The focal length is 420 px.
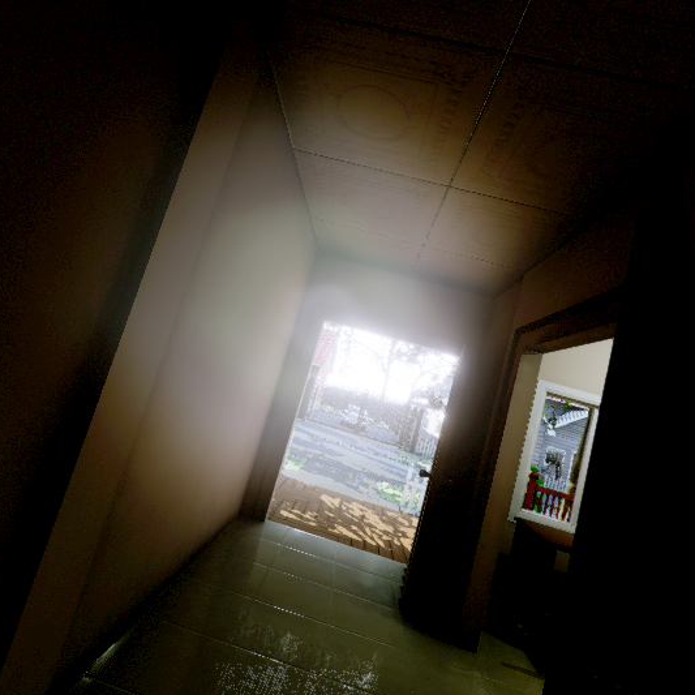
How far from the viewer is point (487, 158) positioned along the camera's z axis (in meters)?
2.16

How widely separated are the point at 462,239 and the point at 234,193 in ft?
6.25

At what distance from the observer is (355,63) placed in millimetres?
1759

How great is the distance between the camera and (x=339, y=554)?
391 cm

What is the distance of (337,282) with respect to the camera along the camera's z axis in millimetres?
4411

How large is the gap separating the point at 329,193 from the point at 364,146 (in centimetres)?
73

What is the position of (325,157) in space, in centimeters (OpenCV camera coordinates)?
(-14, -119, 256)

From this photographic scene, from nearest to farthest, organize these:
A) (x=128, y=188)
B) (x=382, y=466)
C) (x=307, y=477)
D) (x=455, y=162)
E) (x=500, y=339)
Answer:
(x=128, y=188) → (x=455, y=162) → (x=500, y=339) → (x=307, y=477) → (x=382, y=466)

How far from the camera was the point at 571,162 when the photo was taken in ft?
6.62

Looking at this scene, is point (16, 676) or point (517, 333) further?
point (517, 333)

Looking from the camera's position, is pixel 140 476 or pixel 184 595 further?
pixel 184 595

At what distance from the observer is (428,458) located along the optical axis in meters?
24.6

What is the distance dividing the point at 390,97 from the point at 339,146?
1.84ft

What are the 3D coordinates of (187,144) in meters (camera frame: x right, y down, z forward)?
(-0.53, -0.68, 1.35)

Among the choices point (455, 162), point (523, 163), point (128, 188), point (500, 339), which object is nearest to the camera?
point (128, 188)

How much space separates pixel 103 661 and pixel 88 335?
162 centimetres

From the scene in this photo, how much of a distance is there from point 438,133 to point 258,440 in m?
3.10

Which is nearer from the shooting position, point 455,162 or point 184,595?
point 455,162

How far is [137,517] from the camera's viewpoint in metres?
1.88

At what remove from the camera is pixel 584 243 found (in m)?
2.50

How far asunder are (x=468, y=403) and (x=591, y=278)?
2150 mm

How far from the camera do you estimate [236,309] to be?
2399mm

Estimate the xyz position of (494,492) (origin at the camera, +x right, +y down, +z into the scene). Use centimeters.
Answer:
(105, 103, 303)
